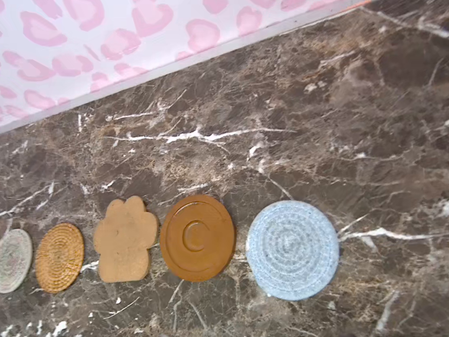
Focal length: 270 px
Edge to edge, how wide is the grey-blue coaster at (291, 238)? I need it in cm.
10.3 cm.
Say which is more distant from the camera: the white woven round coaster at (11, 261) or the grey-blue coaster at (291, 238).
The white woven round coaster.
